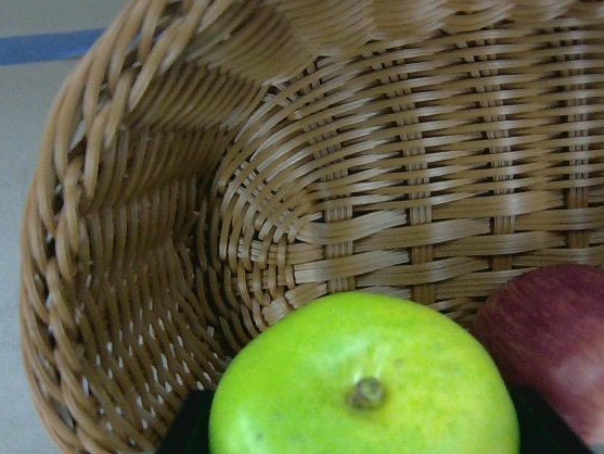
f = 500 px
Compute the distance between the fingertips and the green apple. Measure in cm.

4.0

